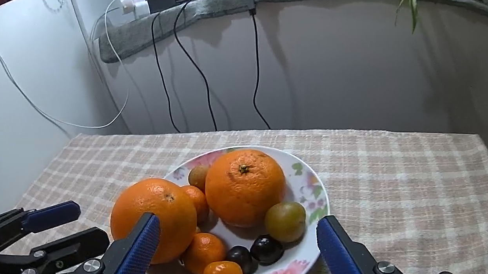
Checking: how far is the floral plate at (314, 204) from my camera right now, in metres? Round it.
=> 0.20 m
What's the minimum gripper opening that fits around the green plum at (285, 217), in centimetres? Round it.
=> 3 cm
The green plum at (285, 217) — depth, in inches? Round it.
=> 7 in
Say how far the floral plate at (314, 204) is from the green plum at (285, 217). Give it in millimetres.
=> 36 mm
